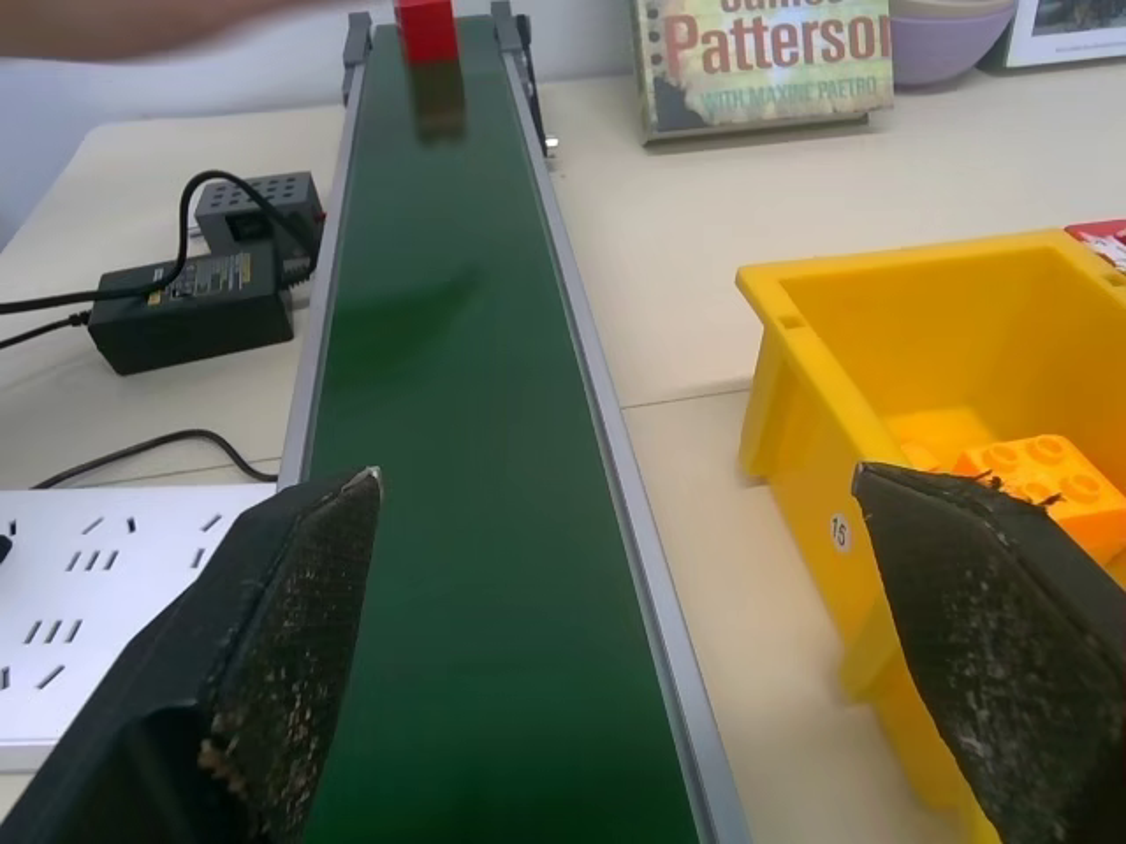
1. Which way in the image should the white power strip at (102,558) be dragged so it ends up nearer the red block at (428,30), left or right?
Right.
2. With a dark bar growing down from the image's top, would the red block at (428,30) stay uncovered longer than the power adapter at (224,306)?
No.
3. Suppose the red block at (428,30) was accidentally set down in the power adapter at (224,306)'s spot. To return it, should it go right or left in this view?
Right.
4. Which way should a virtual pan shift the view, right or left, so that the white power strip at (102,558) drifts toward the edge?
Right.
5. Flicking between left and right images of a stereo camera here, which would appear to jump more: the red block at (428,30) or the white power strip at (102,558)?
The white power strip.
